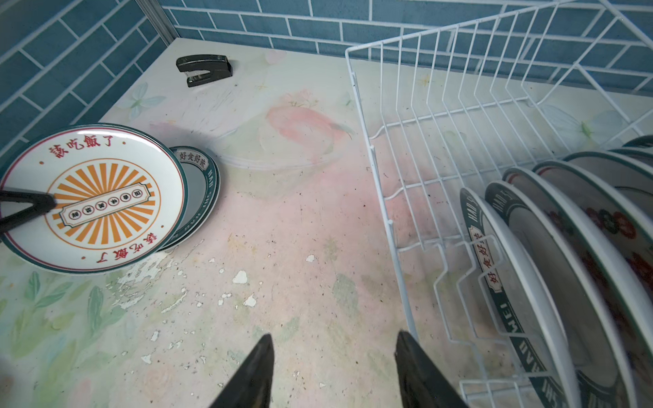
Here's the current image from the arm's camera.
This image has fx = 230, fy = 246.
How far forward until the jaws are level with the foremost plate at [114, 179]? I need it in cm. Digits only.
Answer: 23.1
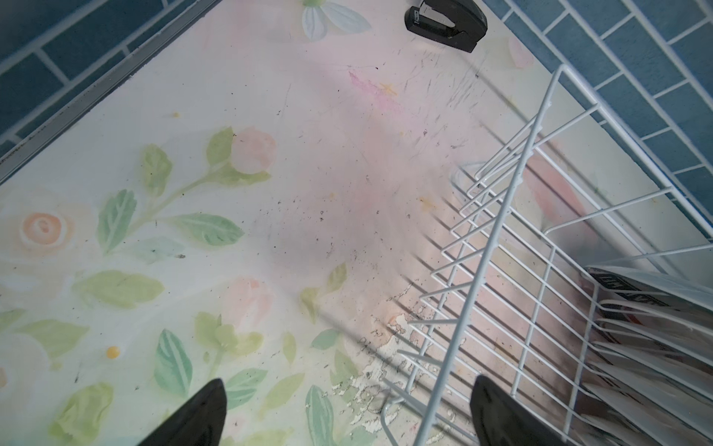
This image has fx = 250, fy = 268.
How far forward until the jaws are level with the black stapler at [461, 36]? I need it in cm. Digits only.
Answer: 34.8
